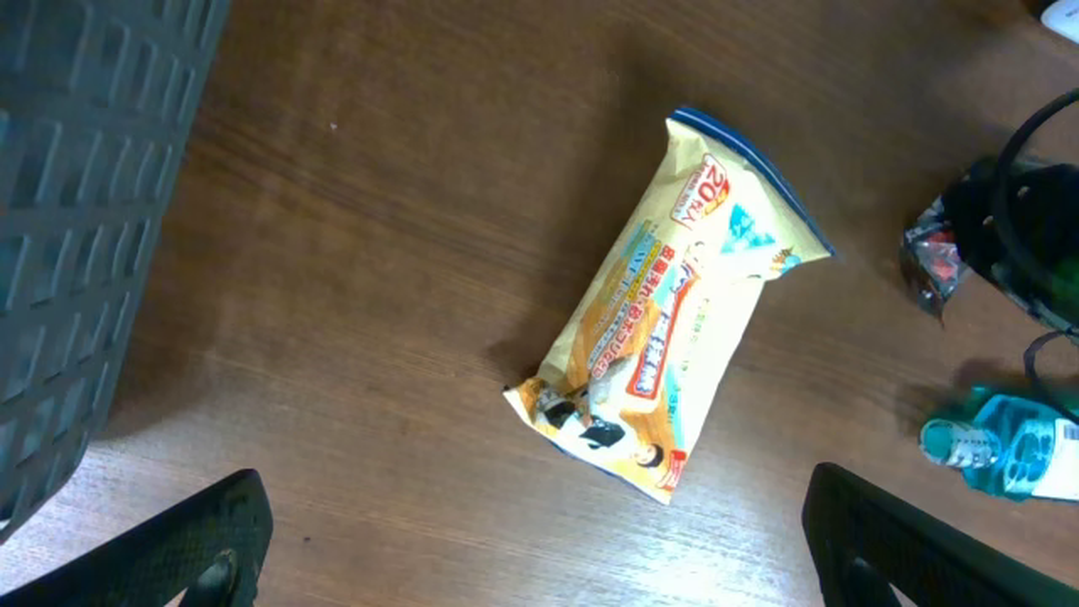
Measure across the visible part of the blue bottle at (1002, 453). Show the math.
Real size ≈ 7.2 cm
Opposite edges: (992, 495), (1017, 397)
Size in pixels = sqrt((1017 - 992)^2 + (495 - 397)^2) = 101 px
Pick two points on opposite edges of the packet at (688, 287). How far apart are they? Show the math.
Real size ≈ 19.7 cm
Opposite edges: (586, 460), (766, 159)
Size in pixels = sqrt((766 - 586)^2 + (460 - 159)^2) = 351 px
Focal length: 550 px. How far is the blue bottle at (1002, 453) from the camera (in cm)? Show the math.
Depth = focal length * real size / size in pixels = 550 * 7.2 / 101 = 39.2 cm
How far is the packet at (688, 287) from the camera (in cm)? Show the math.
Depth = focal length * real size / size in pixels = 550 * 19.7 / 351 = 30.9 cm
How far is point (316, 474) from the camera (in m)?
0.33
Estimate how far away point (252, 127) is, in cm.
29.7
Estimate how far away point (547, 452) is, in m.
0.35
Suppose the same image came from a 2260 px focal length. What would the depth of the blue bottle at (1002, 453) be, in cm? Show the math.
Depth = focal length * real size / size in pixels = 2260 * 7.2 / 101 = 161.1 cm
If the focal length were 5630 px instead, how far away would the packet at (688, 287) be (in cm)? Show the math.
Depth = focal length * real size / size in pixels = 5630 * 19.7 / 351 = 316.0 cm
